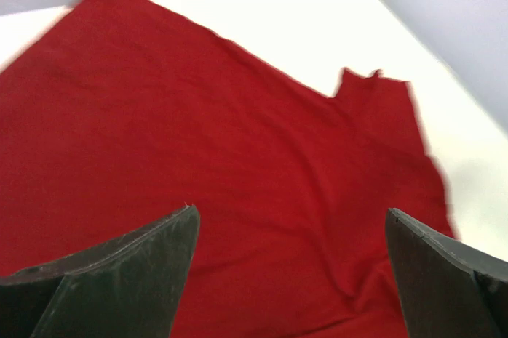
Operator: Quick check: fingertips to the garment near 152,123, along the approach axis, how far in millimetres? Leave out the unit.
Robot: 201
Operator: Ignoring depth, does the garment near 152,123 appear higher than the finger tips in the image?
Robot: Yep
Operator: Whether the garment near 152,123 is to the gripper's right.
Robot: Nope
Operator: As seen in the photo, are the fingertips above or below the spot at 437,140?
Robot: Below
